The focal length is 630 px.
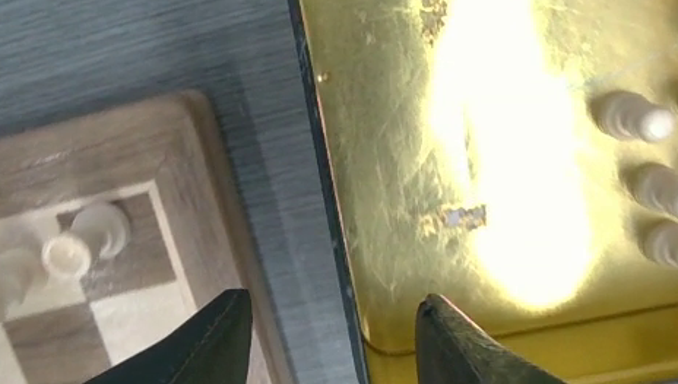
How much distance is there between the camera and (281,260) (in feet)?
0.74

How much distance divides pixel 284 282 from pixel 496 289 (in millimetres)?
77

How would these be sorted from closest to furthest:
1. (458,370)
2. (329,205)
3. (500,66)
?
(458,370)
(329,205)
(500,66)

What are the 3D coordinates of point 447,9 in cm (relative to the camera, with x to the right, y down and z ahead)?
(3.5, -5.9, 20.8)

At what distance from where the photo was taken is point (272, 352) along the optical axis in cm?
21.2

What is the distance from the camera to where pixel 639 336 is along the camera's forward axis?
0.701ft

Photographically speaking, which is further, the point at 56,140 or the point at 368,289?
the point at 368,289

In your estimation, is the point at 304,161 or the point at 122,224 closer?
the point at 122,224

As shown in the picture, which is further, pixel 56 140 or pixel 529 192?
pixel 529 192

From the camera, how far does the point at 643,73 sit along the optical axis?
21.2 cm

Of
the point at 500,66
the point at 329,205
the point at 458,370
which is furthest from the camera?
the point at 500,66

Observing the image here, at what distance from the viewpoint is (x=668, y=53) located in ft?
0.69

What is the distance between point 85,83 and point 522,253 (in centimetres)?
16.2

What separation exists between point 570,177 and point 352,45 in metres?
0.09

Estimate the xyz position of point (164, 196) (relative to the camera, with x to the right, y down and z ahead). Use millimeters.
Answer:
(-54, 2, 197)

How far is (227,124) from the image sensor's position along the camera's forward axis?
0.22 m

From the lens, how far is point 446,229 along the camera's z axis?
0.22m

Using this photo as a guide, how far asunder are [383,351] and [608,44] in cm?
13.1

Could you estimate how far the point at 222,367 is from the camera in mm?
110

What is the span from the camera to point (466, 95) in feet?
0.70

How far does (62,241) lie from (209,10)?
0.09 meters

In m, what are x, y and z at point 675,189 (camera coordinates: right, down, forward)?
(0.107, -0.001, 0.199)

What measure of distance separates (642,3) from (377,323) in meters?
0.14
